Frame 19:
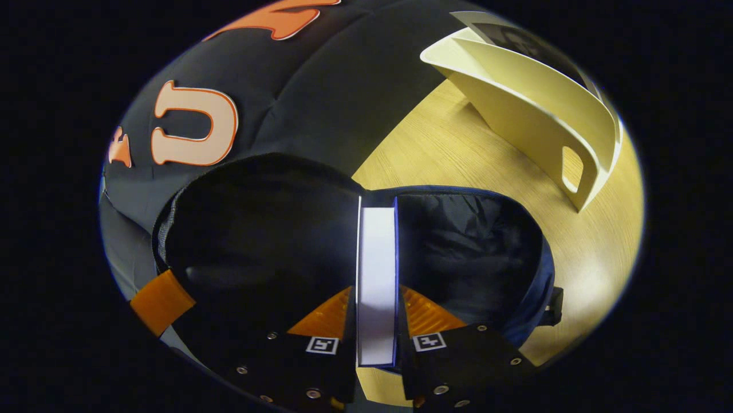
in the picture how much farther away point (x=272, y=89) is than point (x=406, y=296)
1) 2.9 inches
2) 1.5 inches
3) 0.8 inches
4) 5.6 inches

4

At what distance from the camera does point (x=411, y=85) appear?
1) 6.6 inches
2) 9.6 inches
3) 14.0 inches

3

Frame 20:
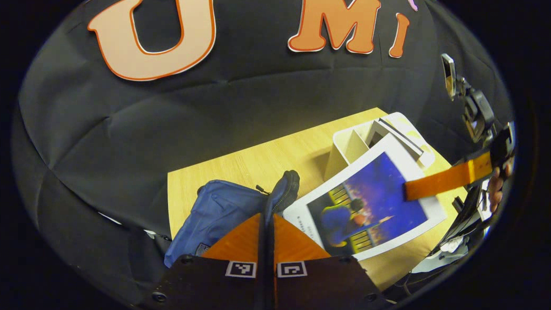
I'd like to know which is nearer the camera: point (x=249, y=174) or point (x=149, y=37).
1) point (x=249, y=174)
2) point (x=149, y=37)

2

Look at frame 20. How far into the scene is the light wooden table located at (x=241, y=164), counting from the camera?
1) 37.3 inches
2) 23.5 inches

2

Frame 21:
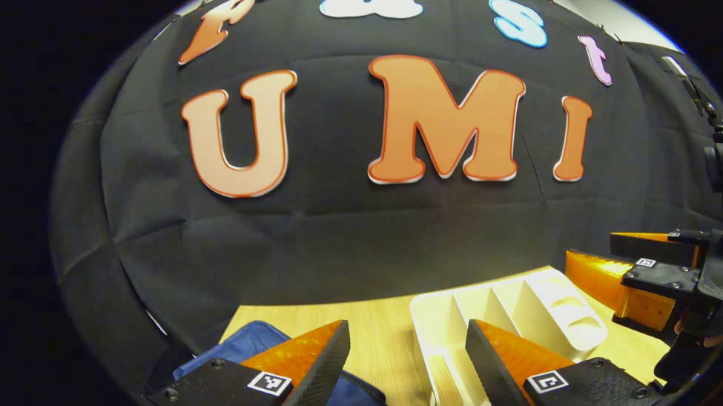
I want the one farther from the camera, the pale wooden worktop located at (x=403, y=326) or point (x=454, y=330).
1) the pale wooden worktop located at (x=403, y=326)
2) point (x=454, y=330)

1

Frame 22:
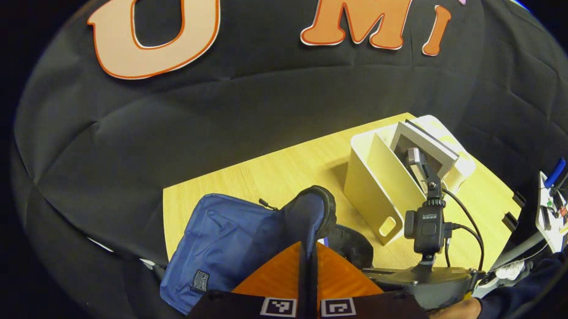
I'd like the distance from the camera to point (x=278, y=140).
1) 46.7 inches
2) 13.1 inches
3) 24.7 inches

3

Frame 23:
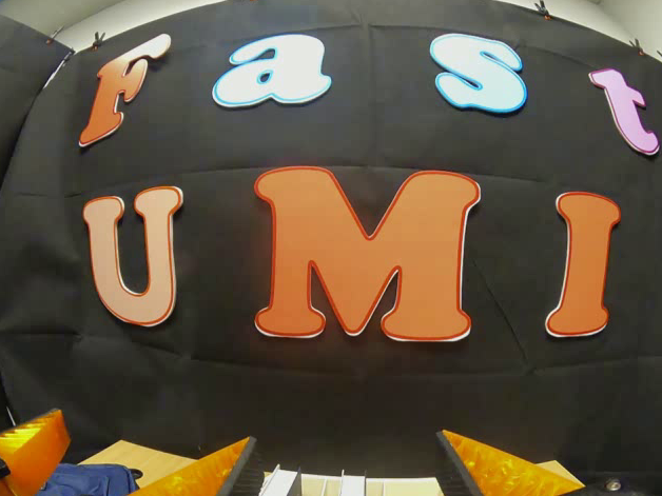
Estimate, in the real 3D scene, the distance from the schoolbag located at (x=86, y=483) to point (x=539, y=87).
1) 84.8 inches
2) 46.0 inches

2

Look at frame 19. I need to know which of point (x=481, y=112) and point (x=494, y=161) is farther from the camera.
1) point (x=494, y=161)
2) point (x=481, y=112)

1

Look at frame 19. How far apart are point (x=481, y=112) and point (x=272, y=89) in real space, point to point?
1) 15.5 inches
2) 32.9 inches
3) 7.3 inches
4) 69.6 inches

1

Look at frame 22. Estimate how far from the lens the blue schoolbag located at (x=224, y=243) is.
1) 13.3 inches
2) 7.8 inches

1

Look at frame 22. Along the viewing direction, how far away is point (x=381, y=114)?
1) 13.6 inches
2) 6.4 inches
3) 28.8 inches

3

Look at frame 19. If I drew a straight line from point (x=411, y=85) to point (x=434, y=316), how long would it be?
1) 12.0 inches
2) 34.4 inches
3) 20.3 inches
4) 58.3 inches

3

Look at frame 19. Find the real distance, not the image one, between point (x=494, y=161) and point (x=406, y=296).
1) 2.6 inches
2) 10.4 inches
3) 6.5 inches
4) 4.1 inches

2

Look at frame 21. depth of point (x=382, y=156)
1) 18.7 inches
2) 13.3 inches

1

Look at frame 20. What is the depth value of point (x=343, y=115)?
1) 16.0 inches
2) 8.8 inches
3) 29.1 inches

3

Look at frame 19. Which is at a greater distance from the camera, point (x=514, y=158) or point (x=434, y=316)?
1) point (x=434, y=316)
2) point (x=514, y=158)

2

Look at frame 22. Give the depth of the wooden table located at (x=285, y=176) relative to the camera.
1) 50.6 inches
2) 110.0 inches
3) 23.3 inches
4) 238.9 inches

3

